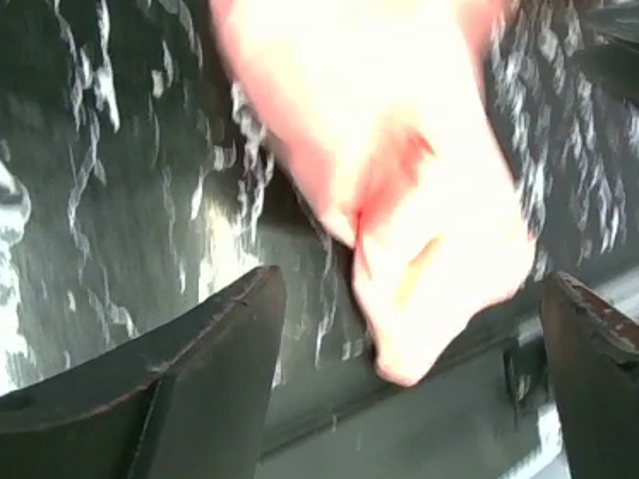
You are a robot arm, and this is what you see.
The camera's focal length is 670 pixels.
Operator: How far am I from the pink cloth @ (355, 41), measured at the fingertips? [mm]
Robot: about 274 mm
